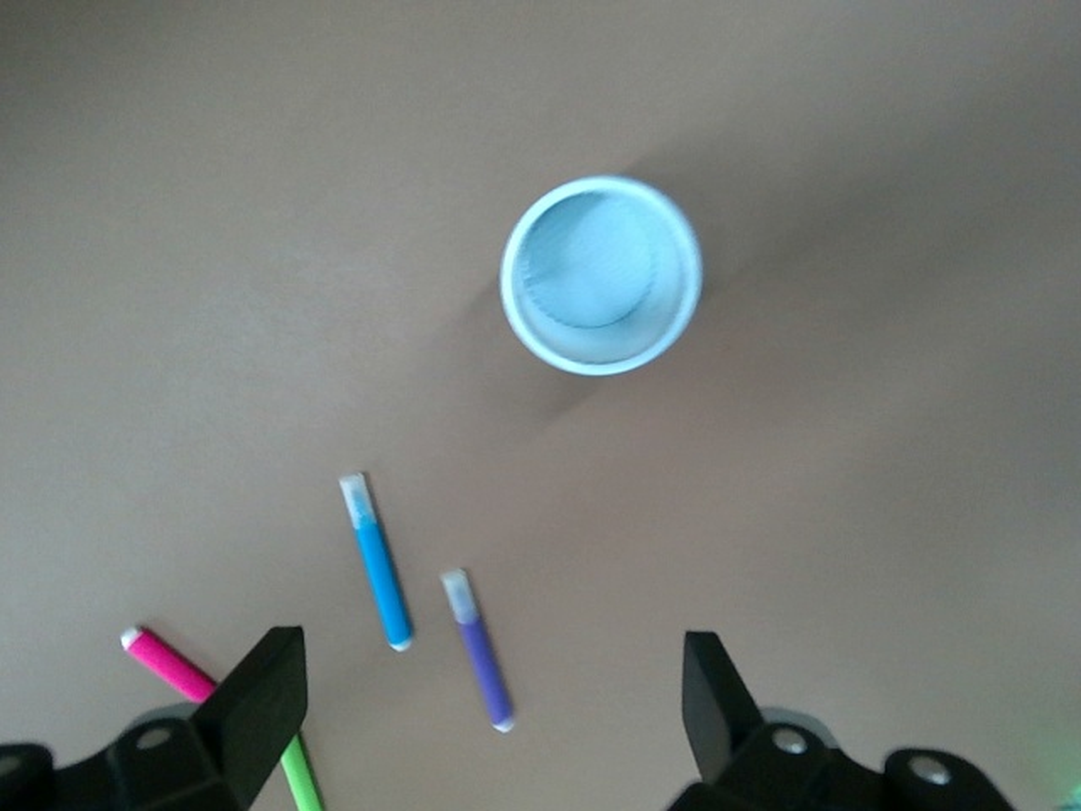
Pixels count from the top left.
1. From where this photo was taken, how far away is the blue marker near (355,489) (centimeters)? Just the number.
43.5
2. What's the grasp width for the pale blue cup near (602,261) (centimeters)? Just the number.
9.2
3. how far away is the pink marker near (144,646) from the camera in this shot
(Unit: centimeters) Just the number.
47.0
